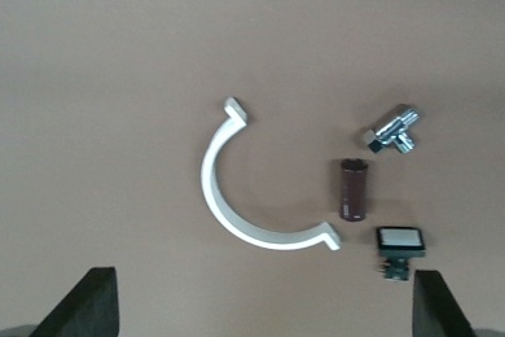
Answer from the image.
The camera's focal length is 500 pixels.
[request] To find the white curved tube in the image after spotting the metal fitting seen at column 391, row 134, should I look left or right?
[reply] left
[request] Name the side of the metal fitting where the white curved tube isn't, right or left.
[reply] right
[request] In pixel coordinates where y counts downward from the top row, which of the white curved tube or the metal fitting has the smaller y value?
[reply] the metal fitting
